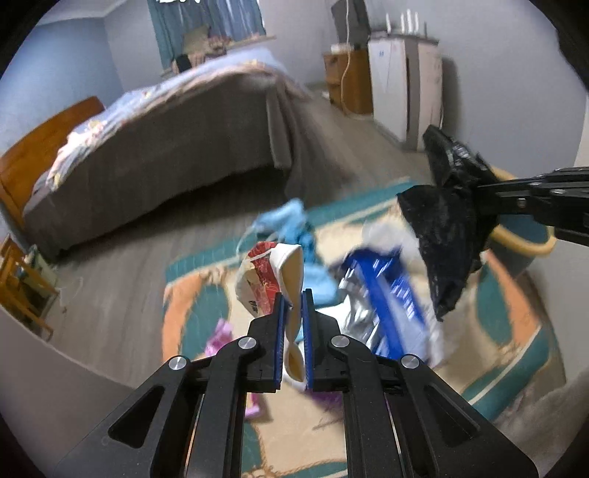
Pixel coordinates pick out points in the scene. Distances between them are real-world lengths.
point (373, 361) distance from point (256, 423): 0.214 m
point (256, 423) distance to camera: 0.188 m
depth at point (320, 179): 0.889 m
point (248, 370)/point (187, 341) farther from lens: point (187, 341)
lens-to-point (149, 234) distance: 0.860 m
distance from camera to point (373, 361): 0.064 m
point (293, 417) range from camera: 0.191 m
